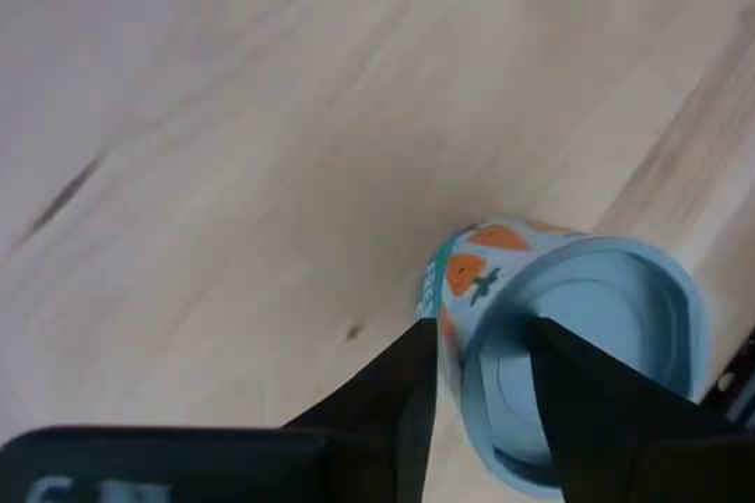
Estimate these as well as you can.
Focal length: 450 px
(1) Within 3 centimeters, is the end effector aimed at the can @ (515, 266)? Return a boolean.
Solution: True
